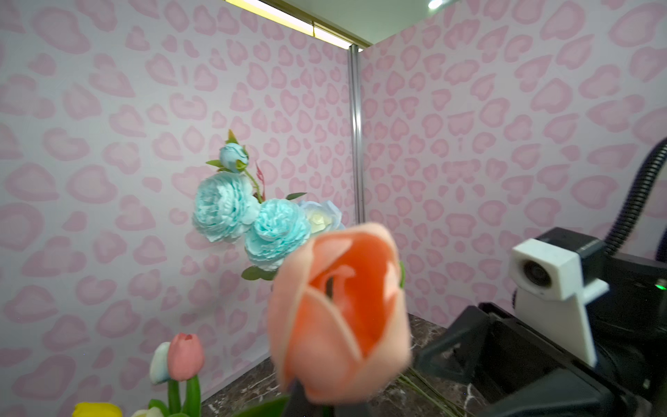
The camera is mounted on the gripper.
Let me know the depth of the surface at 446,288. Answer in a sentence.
Measured from the camera, the surface at 446,288 is 802mm away.

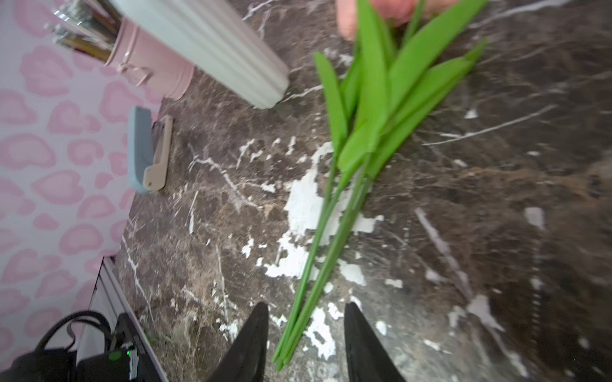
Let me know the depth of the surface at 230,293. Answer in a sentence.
Measured from the camera, the surface at 230,293 is 247mm away.

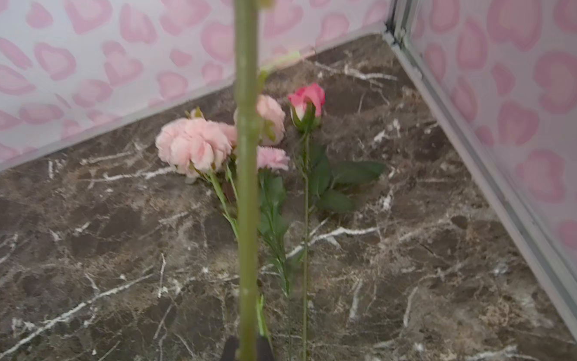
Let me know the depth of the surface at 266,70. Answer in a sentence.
Measured from the camera, the surface at 266,70 is 511mm away.

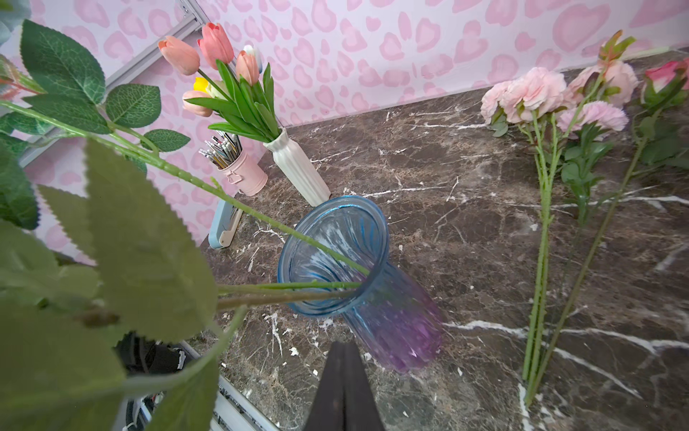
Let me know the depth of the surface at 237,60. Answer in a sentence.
Measured from the camera, the surface at 237,60 is 349mm away.

